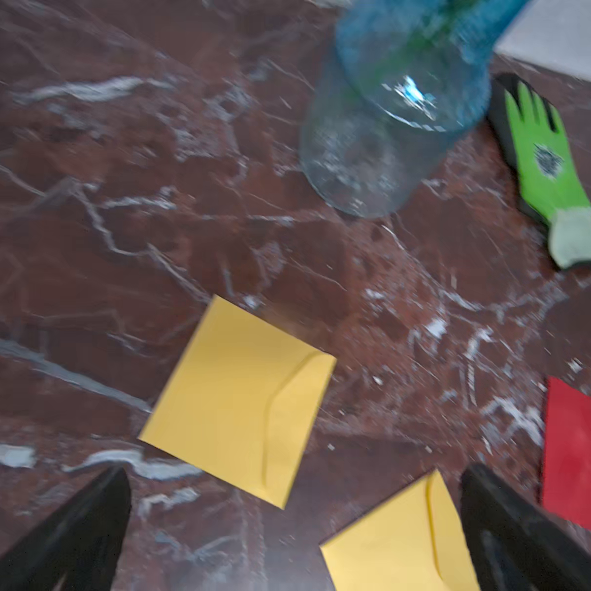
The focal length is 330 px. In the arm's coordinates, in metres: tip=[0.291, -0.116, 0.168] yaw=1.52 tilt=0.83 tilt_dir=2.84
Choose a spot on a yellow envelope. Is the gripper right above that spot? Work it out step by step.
Yellow envelope: pixel (232, 417)
Where the gripper would land: (236, 441)
Offset right in the picture ~ -0.004 m
Offset up in the picture ~ 0.016 m
Picture right, in the arm's axes = (cos(yaw), sin(yaw)) = (cos(1.52), sin(1.52)) = (0.051, 0.999)
Picture up, in the arm's axes = (-sin(yaw), cos(yaw)) = (-0.999, 0.051)
Move = offset right * picture right + offset up * picture up = -0.004 * (0.051, 0.999) + 0.016 * (-0.999, 0.051) = (-0.016, -0.003) m
Goal = tip + move = (0.291, -0.116) + (-0.016, -0.003) = (0.275, -0.119) m
Length of the move = sqrt((-0.016)**2 + (-0.003)**2) = 0.016 m
Lined up (within 0.02 m)? 0.016 < 0.02, so yes
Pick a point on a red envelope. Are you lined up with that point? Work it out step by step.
Red envelope: pixel (590, 452)
Where the gripper would land: (236, 441)
Offset right in the picture ~ 0.326 m
Offset up in the picture ~ -0.013 m
Picture right, in the arm's axes = (cos(yaw), sin(yaw)) = (cos(1.52), sin(1.52)) = (0.051, 0.999)
Picture up, in the arm's axes = (-sin(yaw), cos(yaw)) = (-0.999, 0.051)
Move = offset right * picture right + offset up * picture up = 0.326 * (0.051, 0.999) + (-0.013) * (-0.999, 0.051) = (0.030, 0.325) m
Goal = tip + move = (0.291, -0.116) + (0.030, 0.325) = (0.321, 0.209) m
Length of the move = sqrt(0.030**2 + 0.325**2) = 0.326 m
Lined up (within 0.02 m)? 0.326 >= 0.02, so no
